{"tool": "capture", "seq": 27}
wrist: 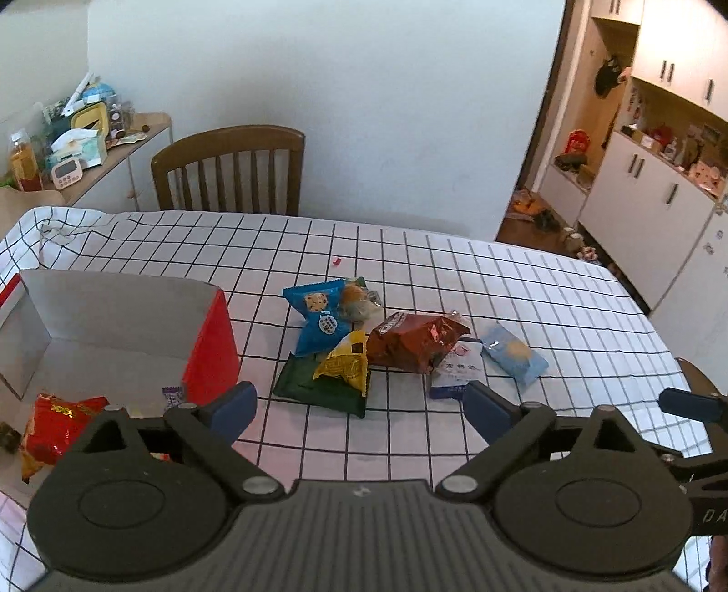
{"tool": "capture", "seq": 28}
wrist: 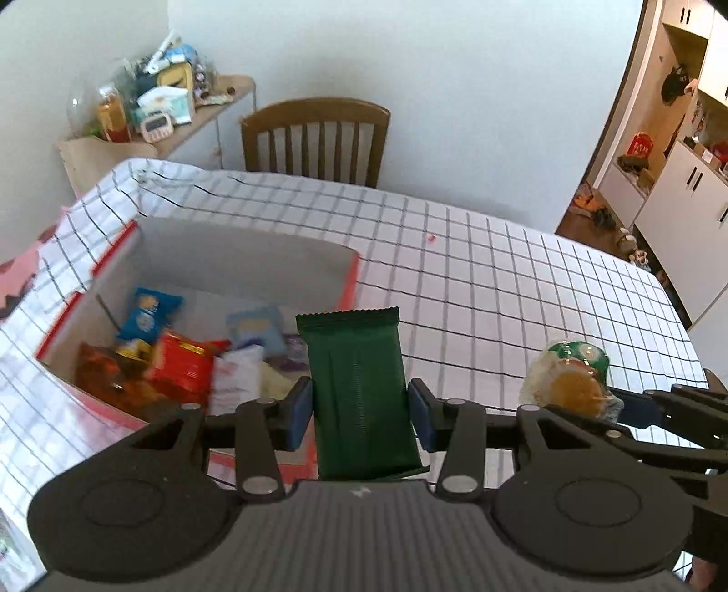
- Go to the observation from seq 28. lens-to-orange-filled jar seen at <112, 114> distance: 51.9 cm
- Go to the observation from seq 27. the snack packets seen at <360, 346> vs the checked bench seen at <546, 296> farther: the checked bench
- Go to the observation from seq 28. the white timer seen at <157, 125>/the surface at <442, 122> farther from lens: the surface at <442, 122>
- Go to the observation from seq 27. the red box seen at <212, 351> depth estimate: 24.2 cm
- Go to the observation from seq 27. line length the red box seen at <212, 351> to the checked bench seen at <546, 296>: 47.8 cm
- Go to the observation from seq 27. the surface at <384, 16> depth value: 74.6 cm
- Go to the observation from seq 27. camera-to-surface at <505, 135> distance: 103.3 cm
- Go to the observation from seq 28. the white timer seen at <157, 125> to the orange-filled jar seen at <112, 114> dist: 12.8 cm
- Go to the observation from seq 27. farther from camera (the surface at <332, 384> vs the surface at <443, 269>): the surface at <443, 269>
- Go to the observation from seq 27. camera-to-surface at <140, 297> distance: 26.7 cm
